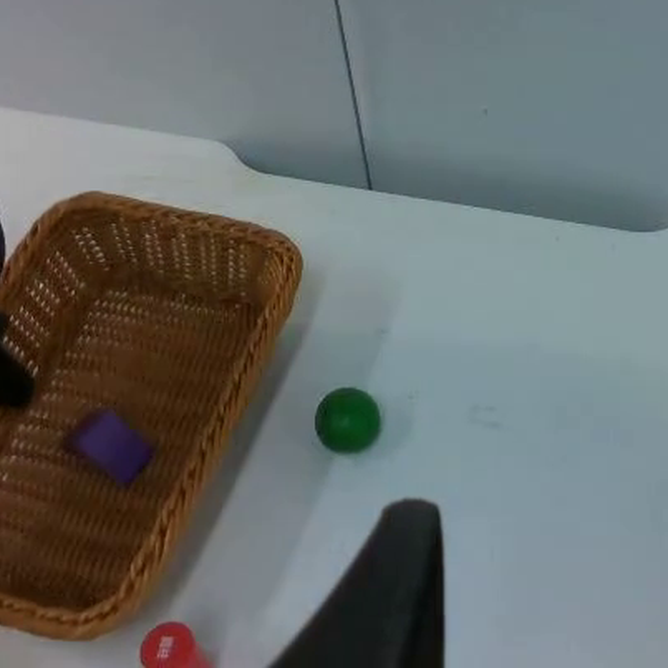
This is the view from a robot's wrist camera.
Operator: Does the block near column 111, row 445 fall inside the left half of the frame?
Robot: yes
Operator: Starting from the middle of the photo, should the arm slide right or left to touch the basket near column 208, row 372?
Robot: left
